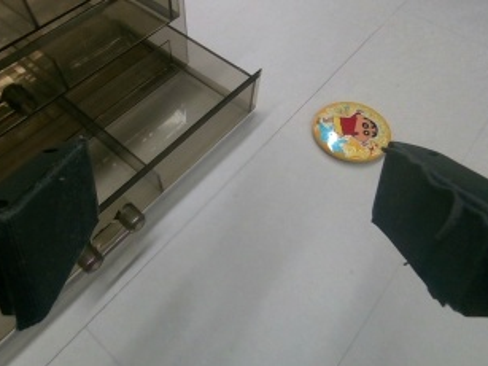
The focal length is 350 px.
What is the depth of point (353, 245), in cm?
16.9
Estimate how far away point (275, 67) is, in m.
0.230
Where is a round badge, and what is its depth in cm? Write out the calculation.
Location: (352, 131)
Edge pixels: (313, 132), (390, 132)
Size in the image = 390 - 313 = 77 px
Actual size: about 4.3 cm
Distance = focal length * actual size / size in the image = 350 * 4.3 / 77 = 19.5 cm
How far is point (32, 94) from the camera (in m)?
0.154
